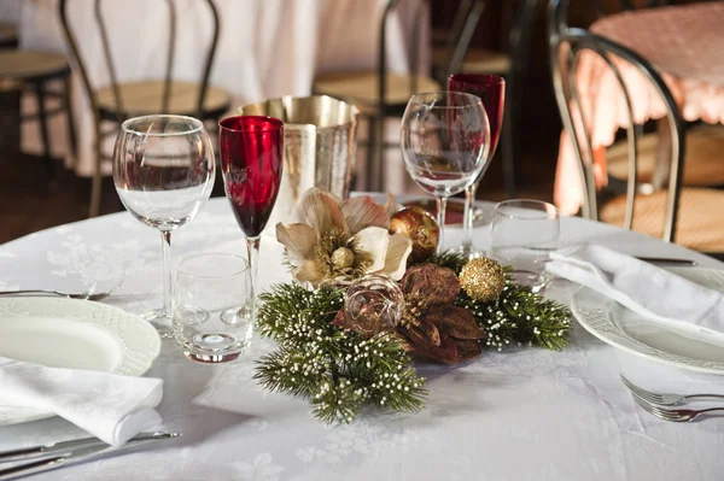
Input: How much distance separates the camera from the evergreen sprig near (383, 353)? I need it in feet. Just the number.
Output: 4.1
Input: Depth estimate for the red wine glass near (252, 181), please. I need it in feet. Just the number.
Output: 4.3
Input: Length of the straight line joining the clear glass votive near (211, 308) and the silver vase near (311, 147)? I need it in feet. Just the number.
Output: 1.0
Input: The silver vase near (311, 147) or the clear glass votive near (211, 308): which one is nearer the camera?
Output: clear glass votive
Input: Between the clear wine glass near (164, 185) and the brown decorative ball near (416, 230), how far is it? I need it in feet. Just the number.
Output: 0.9
